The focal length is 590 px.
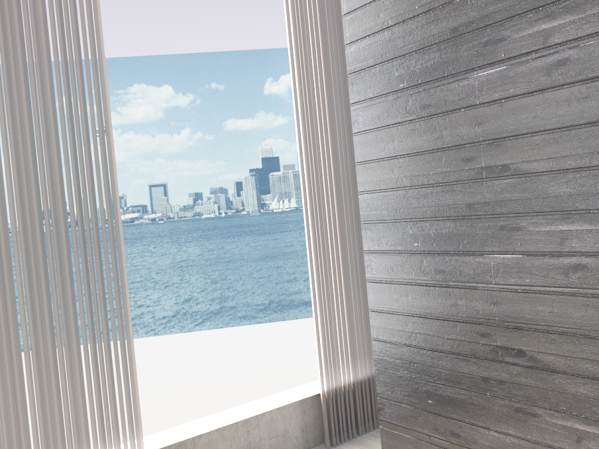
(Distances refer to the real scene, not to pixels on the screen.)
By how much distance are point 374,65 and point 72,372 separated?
1.69 metres

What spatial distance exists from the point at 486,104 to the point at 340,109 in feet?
3.96

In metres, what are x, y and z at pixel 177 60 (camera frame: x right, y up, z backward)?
(-6.43, 8.64, -30.96)

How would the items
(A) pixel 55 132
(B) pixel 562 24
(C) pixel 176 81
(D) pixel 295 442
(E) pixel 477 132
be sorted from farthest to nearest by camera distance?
(C) pixel 176 81
(D) pixel 295 442
(A) pixel 55 132
(E) pixel 477 132
(B) pixel 562 24

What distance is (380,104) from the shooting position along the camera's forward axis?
2358 millimetres

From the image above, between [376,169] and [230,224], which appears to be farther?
[230,224]

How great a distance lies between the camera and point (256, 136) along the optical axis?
31.5 meters

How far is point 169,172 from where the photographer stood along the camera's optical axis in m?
31.0

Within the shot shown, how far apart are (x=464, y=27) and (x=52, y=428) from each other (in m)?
2.08

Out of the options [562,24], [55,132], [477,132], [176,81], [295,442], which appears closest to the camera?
[562,24]

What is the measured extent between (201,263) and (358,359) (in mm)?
28761

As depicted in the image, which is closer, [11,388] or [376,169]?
[11,388]

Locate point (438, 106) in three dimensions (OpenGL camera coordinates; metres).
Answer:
(0.51, 0.43, -2.12)

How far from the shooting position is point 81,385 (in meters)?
2.28

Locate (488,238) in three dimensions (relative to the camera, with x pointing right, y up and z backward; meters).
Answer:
(0.65, -0.05, -2.01)

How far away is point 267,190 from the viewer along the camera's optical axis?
104 feet

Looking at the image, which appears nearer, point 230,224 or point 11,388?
point 11,388

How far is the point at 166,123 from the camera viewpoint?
30970 millimetres

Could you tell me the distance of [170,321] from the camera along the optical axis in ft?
102

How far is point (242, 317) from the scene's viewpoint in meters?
31.7

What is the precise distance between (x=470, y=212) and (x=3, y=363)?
175 centimetres

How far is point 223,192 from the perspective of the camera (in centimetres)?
3140

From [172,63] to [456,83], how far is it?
30.8 m
